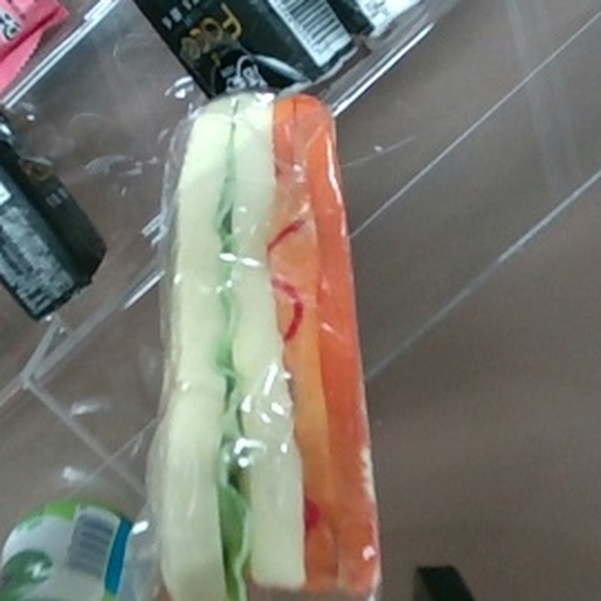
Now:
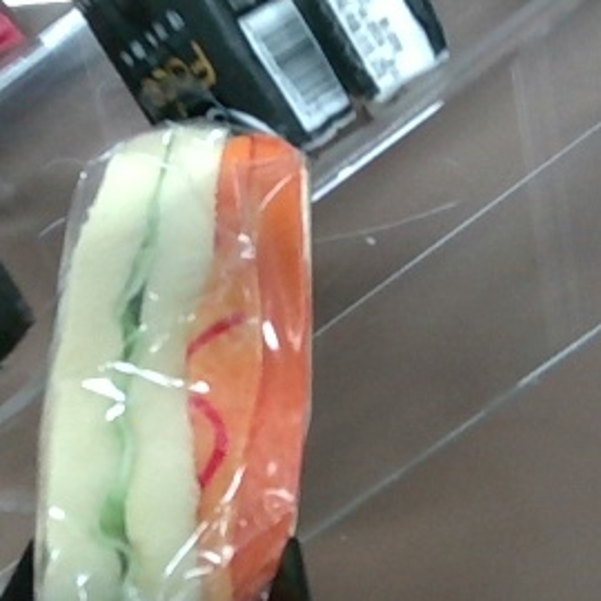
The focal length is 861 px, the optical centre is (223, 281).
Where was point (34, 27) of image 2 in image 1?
[78, 2]
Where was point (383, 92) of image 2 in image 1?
[377, 28]
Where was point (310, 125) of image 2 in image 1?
[321, 61]
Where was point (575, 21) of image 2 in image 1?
out of view
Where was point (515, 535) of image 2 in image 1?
[528, 406]
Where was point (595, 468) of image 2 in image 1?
[593, 341]
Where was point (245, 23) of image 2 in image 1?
out of view
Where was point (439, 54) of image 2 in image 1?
out of view
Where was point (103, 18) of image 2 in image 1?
out of view
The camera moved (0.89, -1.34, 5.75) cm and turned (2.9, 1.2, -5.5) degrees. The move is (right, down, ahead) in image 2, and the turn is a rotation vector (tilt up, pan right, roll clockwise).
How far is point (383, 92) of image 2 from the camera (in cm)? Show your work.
In image 1: (377, 28)
Lens distortion: small
Corrected for the turn = (377, 28) rotated by (-2.9, -1.2, 5.5) degrees = (378, 90)
Disparity in x = 378 − 383 = -5 px, too small to triangulate
Depth ≈ 21.4 cm
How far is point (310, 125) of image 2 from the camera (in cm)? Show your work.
In image 1: (321, 61)
Lens distortion: small
Corrected for the turn = (321, 61) rotated by (-2.9, -1.2, 5.5) degrees = (320, 117)
Disparity in x = 320 − 310 = 10 px
Pixels from centre = 320 − 223 = 97 px
Depth = (focal length × move right − pixels from centre × move ahead) / disparity = (861 × 0.89 − 97 × 5.75) / 10 = (766.29 − 557.75) / 10 = 208.54 / 10 = 20.9 cm
